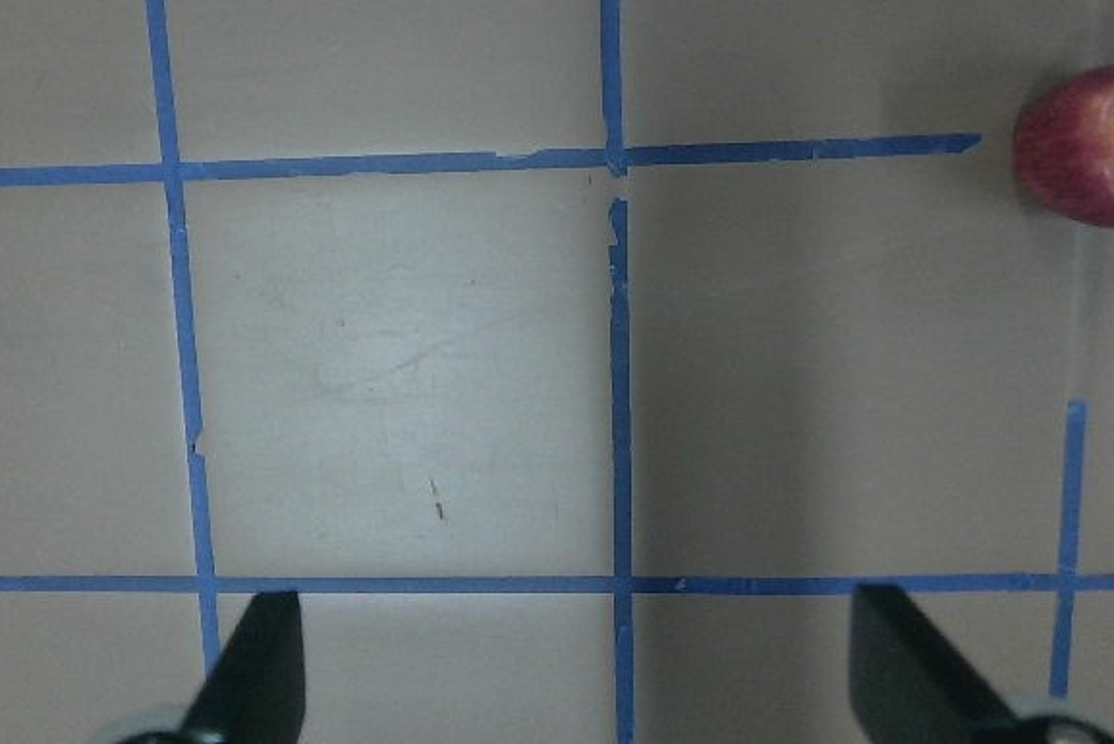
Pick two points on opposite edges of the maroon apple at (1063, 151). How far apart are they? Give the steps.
Actual span ≈ 6.0 cm
Opposite edges: (1063, 85), (1063, 213)
Apparent span = 213 − 85 = 128 px
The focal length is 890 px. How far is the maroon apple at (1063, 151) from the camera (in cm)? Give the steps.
Distance from the camera = focal length × actual span / apparent span = 890 × 6.0 / 128 = 41.7 cm
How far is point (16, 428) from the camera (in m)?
0.508
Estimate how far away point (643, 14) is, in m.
0.453
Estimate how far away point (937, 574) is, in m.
0.488
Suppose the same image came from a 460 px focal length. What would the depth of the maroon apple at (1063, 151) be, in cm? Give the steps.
Distance from the camera = focal length × actual span / apparent span = 460 × 6.0 / 128 = 21.6 cm
